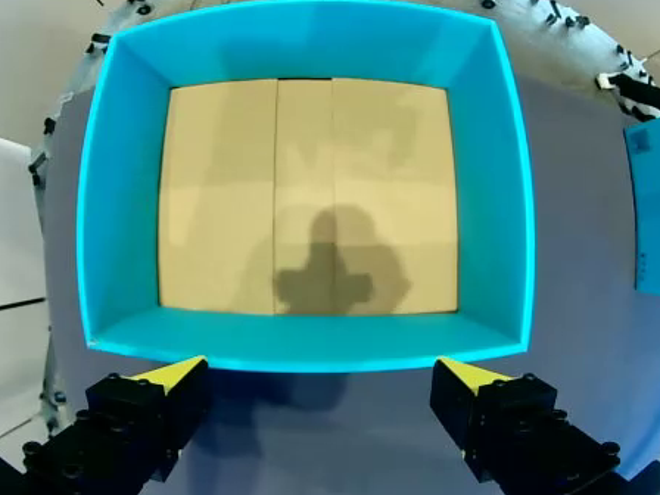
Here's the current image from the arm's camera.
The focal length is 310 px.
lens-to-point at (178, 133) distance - 33.3 cm
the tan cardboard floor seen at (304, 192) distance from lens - 34.0 cm
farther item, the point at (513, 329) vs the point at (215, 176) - the point at (215, 176)
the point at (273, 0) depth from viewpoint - 20.5 cm
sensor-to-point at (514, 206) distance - 22.6 cm
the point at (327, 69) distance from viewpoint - 31.8 cm
